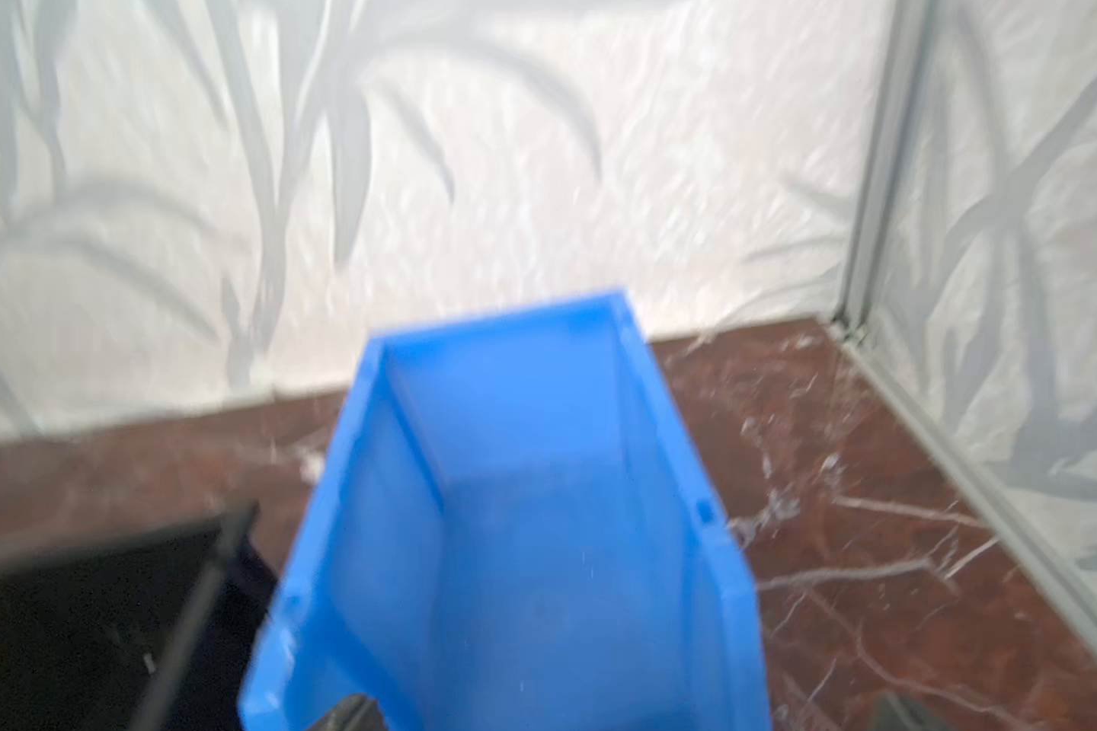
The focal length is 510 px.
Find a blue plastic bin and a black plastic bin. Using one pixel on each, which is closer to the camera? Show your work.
Blue plastic bin: pixel (516, 584), depth ≈ 29.8 cm
Black plastic bin: pixel (75, 720), depth ≈ 25.1 cm
Comparison: 25.1 < 29.8
Closer: black plastic bin
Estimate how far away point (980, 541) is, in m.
0.298
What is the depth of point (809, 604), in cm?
27.8
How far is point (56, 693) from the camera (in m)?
0.246
